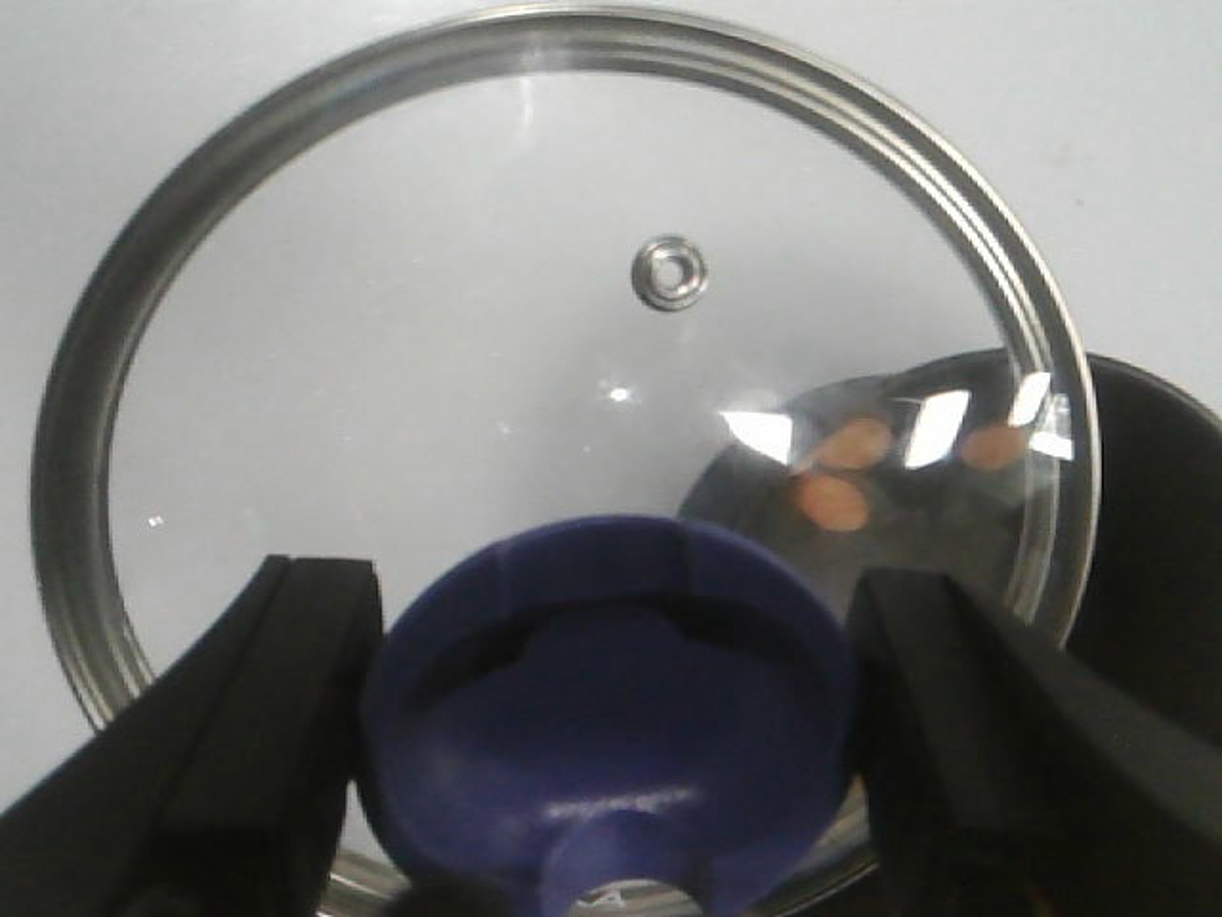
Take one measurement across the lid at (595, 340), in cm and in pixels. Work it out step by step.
Actual size ≈ 22.0 cm
Edges: (49, 390), (1059, 298)
Size in the image = √((1059 − 49)² + (390 − 298)²) = 1014 px
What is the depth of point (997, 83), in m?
0.327
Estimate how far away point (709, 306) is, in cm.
31.3
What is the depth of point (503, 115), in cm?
30.6
